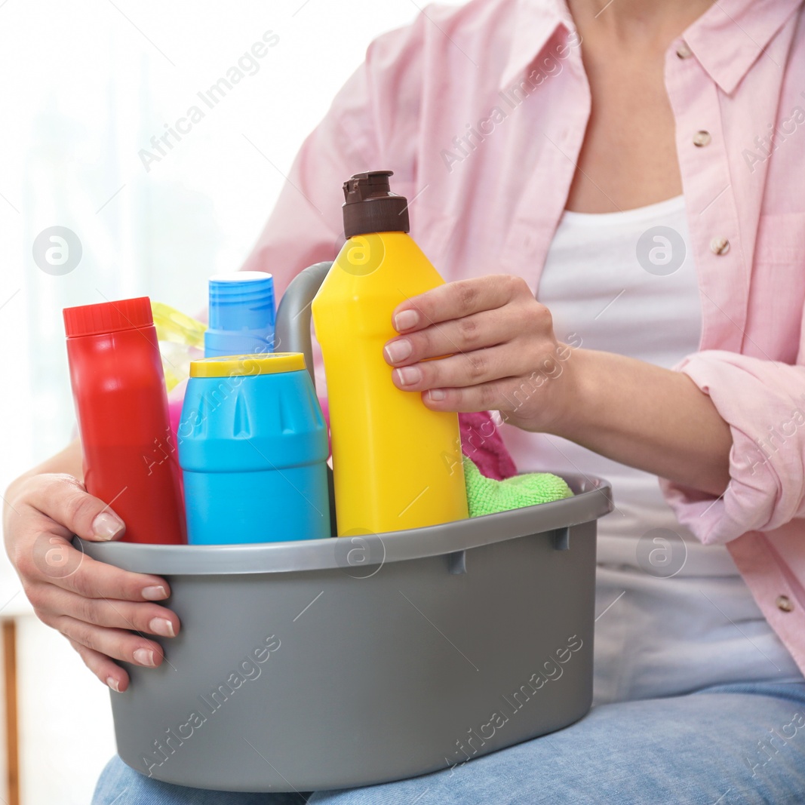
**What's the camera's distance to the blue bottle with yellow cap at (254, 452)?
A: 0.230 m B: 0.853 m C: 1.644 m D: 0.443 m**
B

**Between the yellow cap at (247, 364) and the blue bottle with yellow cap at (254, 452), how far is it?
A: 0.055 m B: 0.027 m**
A

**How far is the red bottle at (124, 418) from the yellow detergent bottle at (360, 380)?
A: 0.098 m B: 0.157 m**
B

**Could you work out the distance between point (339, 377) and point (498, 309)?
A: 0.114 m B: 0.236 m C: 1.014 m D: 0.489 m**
A

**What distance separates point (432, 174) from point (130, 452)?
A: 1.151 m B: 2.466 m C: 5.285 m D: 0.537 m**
D

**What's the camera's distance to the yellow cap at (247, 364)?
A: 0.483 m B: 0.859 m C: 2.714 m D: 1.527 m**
B

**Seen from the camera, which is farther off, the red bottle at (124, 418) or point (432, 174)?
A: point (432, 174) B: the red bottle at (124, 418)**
A

